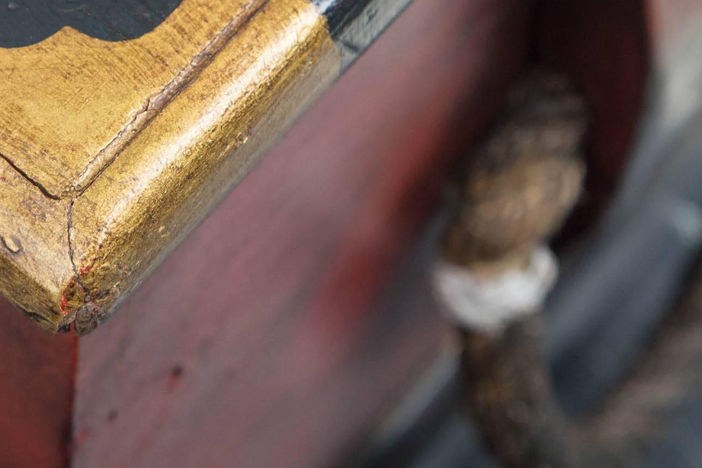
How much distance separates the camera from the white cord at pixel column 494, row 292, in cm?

49.6 centimetres

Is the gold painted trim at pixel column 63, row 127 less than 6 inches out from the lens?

no

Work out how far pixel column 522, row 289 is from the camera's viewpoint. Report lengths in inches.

19.7 inches

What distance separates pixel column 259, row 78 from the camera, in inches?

13.3 inches

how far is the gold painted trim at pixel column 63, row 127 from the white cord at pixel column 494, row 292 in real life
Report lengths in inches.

7.9 inches

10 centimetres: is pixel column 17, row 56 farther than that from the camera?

yes

